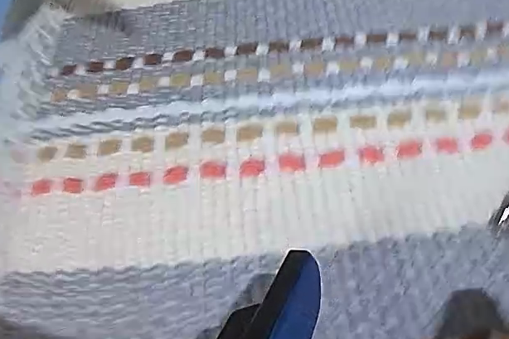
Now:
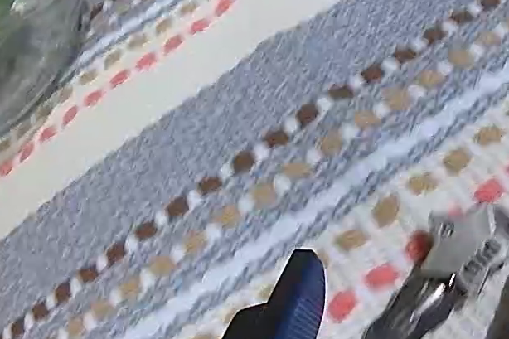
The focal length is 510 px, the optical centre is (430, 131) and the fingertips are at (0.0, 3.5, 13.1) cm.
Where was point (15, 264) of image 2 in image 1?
[203, 17]
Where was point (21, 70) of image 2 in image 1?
out of view
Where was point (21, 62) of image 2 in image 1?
out of view
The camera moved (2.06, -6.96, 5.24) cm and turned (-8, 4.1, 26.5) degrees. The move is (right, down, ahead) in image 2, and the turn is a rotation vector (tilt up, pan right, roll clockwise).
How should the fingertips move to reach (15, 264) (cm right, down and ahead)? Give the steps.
Same point in image 1: (203, 17)
Lens distortion: too large to triangulate
Depth ~ 13.1 cm
Right of the camera ~ -14.7 cm
Down from the camera ~ 4.7 cm
From the fingertips = (right, down, depth) - fingertips = (-14.7, 4.7, 13.1) - (0.0, 3.5, 13.1) = (-14.7, 1.2, 0.0) cm
Is that point where the fingertips would close? no
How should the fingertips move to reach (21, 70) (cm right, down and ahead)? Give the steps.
Same point in image 1: out of view, so can't triangulate
Depth ~ 16.0 cm
Right of the camera ~ -17.0 cm
Down from the camera ~ -2.6 cm
From the fingertips = (right, down, depth) - fingertips = (-17.0, -2.6, 16.0) - (0.0, 3.5, 13.1) = (-17.0, -6.1, 2.9) cm
Is that point where the fingertips would close? no
